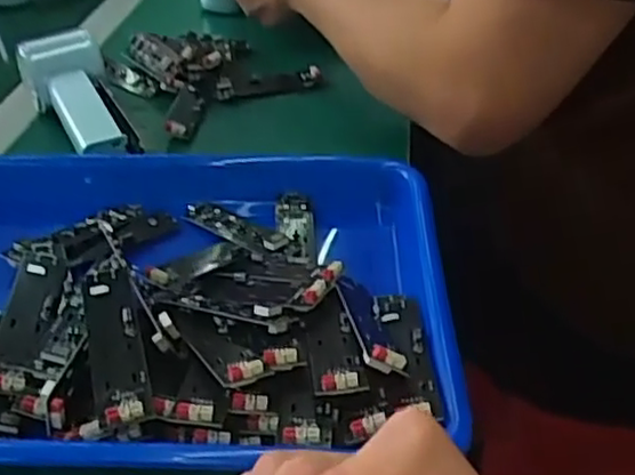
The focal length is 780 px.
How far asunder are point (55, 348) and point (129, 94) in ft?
1.134

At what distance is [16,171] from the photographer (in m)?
0.510

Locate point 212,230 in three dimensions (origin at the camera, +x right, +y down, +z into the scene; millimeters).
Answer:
(-65, -5, 482)

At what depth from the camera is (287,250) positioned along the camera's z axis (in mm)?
450

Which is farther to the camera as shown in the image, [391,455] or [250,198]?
[250,198]

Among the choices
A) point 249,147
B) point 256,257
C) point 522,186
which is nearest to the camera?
point 256,257

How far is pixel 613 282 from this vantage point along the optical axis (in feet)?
2.543

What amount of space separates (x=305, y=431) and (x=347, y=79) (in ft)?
1.288

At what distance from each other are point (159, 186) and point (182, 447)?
235 mm

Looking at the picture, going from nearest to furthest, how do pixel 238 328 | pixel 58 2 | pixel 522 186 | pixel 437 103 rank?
1. pixel 238 328
2. pixel 437 103
3. pixel 522 186
4. pixel 58 2

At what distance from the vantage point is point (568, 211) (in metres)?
0.722

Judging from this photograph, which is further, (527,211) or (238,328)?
(527,211)

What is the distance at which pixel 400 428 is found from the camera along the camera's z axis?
0.659 feet

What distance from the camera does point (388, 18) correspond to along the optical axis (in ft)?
1.714

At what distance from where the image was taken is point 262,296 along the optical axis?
16.04 inches

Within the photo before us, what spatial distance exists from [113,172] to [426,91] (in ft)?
0.691

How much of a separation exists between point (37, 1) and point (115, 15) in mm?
91

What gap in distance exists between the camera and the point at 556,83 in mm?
489

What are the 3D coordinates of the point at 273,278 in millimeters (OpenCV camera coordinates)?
(-24, 22, 426)

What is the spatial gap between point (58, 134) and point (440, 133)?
0.305 m

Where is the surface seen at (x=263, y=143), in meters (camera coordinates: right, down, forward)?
(-0.044, -0.076, 0.633)

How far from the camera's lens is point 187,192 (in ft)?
1.695

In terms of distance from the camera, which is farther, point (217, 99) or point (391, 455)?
point (217, 99)
